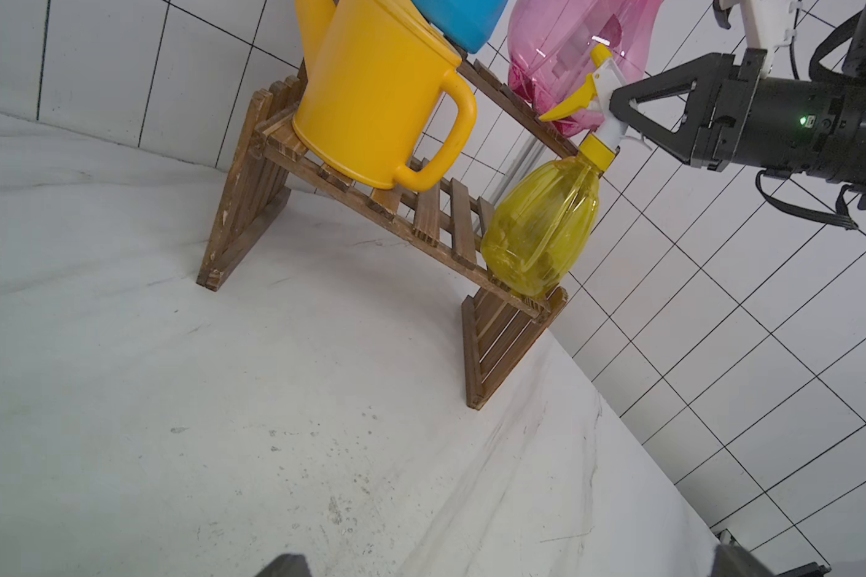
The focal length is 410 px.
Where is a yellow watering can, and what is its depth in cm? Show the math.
Pixel: (381, 64)
Edges: (308, 78), (457, 74)
Size in pixels = sqrt((457 - 308)^2 + (78 - 74)^2) = 149 px
Physical size: about 11.1 cm
Depth = focal length * physical size / size in pixels = 410 * 11.1 / 149 = 30.5 cm
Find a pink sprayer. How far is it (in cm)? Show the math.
Pixel: (586, 5)
Edges: (508, 38), (650, 38)
Size in pixels = 650 - 508 = 142 px
Physical size: about 12.8 cm
Depth = focal length * physical size / size in pixels = 410 * 12.8 / 142 = 37.0 cm
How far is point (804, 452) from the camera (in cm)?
61.7
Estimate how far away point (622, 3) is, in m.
0.351
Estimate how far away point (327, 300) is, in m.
0.445
